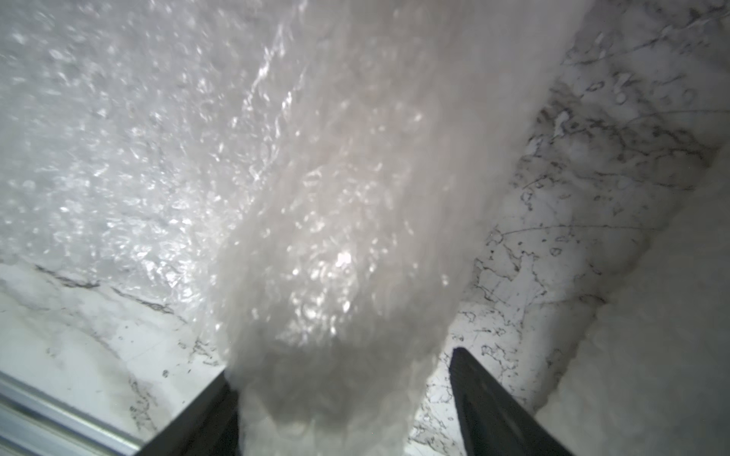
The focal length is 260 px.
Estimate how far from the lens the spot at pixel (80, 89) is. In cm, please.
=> Depth: 12.0 cm.
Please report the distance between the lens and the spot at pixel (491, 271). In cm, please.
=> 13.1 cm from the camera.
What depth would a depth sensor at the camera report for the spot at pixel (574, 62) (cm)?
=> Close to 11.5 cm.
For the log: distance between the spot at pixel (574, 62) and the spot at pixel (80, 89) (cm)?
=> Approximately 22.8 cm.
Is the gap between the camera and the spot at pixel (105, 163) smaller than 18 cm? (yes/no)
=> Yes
